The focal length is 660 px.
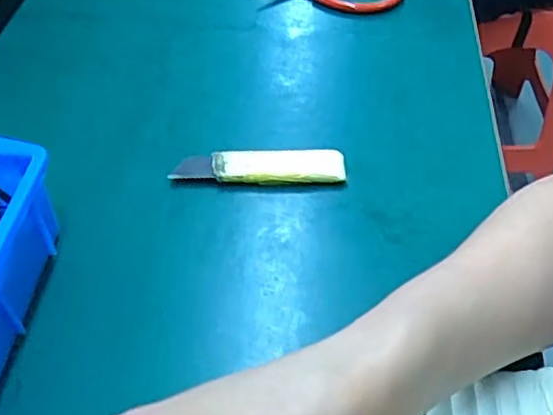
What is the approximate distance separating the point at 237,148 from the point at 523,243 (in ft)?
0.658

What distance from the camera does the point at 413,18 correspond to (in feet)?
1.739

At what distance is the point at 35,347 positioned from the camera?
35.6 centimetres

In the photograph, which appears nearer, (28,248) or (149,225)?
(28,248)

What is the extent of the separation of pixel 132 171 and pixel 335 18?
21.6 centimetres

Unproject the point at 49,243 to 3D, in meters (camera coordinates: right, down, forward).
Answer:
(-0.120, 0.019, 0.378)

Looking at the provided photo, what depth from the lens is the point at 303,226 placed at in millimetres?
399

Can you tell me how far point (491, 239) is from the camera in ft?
1.008

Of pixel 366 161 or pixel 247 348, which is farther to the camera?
pixel 366 161

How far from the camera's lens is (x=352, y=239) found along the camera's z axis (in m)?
0.394

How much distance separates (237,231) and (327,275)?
0.201 ft

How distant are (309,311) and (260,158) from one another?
0.108m

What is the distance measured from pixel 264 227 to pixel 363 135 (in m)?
0.098

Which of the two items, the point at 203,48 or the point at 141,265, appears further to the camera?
the point at 203,48

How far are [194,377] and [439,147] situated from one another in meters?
0.216

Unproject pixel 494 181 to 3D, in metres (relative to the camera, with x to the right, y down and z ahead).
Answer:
(0.142, -0.017, 0.412)

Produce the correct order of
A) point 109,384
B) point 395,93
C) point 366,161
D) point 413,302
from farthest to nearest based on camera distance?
point 395,93, point 366,161, point 109,384, point 413,302

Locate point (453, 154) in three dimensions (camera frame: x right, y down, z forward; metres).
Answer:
(0.120, -0.036, 0.432)

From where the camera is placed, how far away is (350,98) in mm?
466

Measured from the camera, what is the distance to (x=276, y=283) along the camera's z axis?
375 millimetres

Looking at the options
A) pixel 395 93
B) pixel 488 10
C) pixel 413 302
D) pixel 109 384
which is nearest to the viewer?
pixel 413 302

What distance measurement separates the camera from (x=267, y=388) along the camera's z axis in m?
0.219

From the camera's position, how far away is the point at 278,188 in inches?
16.45
